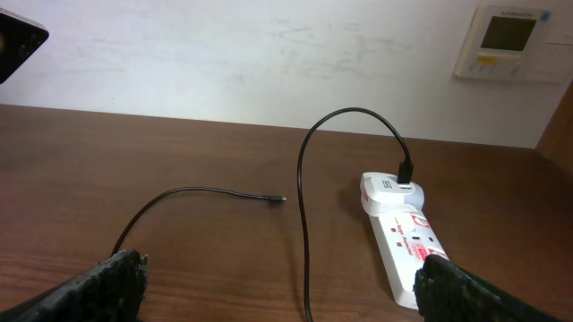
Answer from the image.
Q: To aim straight at the phone at (24, 34), how far up or down in the end effector's frame should the gripper travel?
Options: up 3 inches | down 3 inches
A: up 3 inches
Q: Still short of the phone at (24, 34) after the jaws advance 11 inches straight ahead?
Options: No | Yes
A: No
Q: Side offset from my fingertips to the phone at (24, 34)?
Options: right 8 inches | left 8 inches
A: left 8 inches
